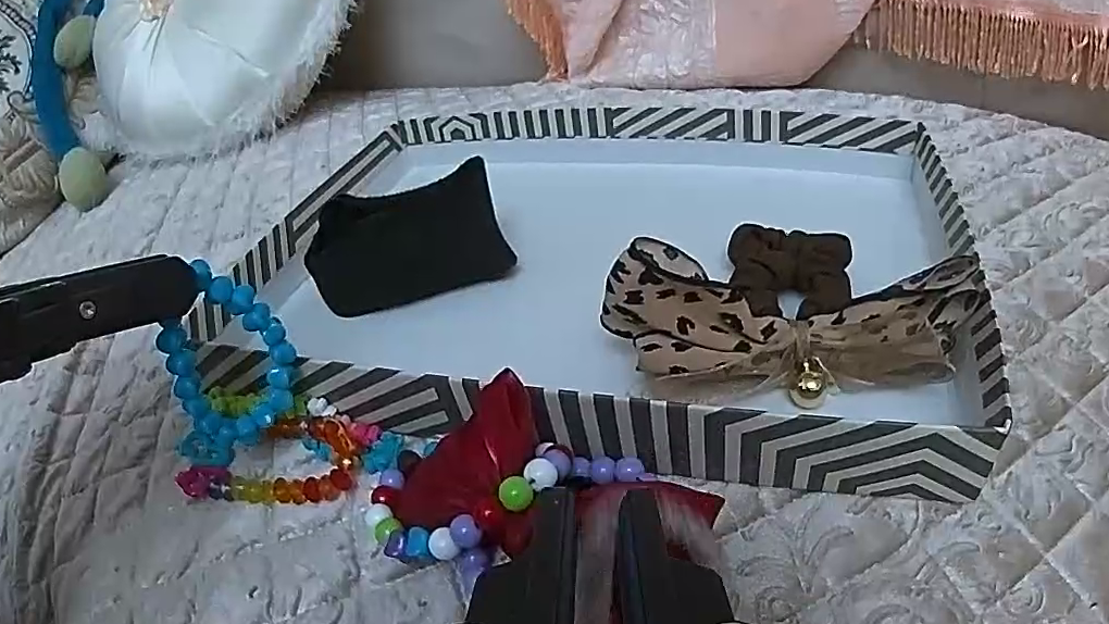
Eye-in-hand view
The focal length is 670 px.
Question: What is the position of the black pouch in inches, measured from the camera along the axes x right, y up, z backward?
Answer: (-3.0, 1.6, -11.6)

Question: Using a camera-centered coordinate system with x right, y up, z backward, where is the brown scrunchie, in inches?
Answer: (3.4, 1.4, -10.2)

